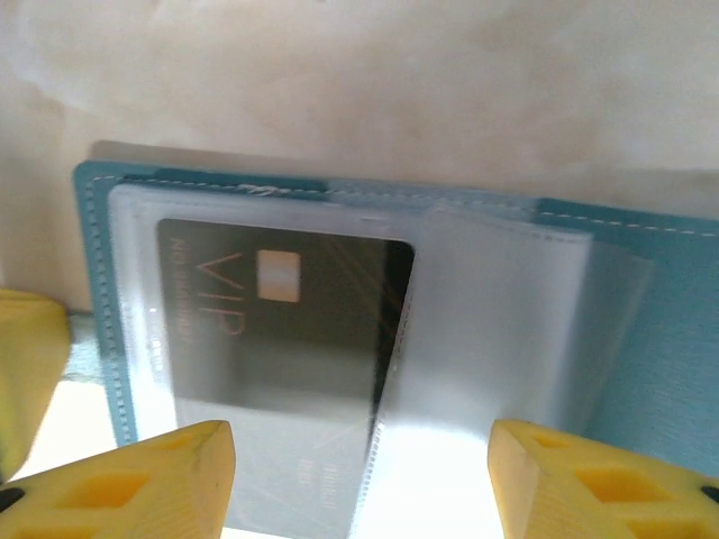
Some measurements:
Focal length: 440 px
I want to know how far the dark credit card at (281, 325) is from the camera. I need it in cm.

About 9.8cm.

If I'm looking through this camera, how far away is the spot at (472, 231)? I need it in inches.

About 3.6in.

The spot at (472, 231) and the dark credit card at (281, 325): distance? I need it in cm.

About 4.6cm.

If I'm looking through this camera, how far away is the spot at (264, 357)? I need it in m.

About 0.101m.

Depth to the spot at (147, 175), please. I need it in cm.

About 10.0cm.

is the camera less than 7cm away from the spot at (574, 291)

No.

